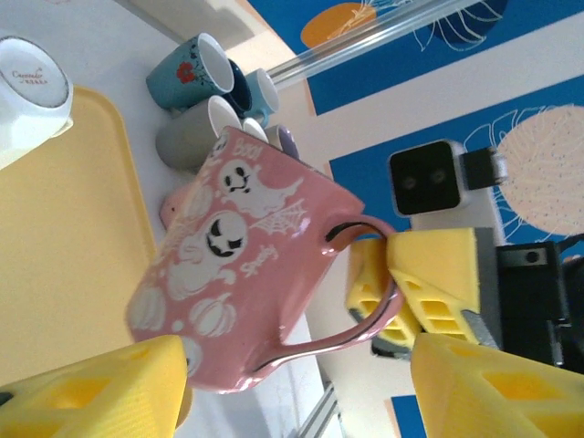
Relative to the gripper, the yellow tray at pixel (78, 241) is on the left.
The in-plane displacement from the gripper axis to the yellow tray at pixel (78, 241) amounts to 8in left and 4in down.
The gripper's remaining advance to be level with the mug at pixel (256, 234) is 3in.
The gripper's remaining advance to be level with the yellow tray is 9in.
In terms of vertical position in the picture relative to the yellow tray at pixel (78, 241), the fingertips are further down.
